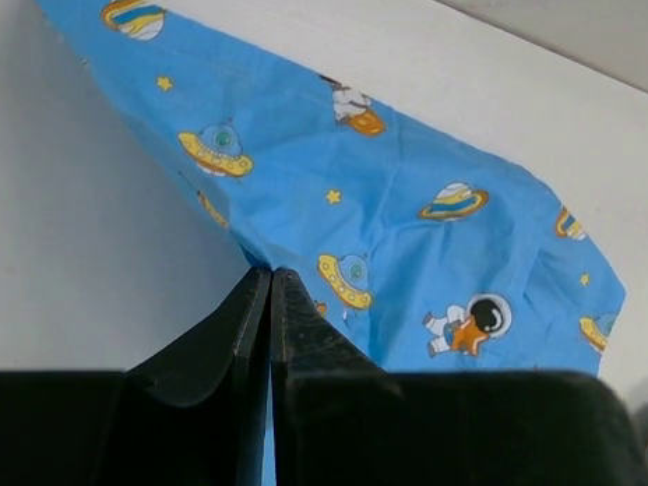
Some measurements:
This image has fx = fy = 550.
Need the closer of the spot at pixel (137, 337) and the spot at pixel (559, 154) to the camera.

Pretty sure it's the spot at pixel (137, 337).

Which lies at the greater depth: the spot at pixel (30, 48) or the spot at pixel (532, 208)?

I'd go with the spot at pixel (532, 208).

What's the depth to the spot at pixel (52, 299)? Report lengths in cm.

Roughly 32.6 centimetres from the viewpoint.

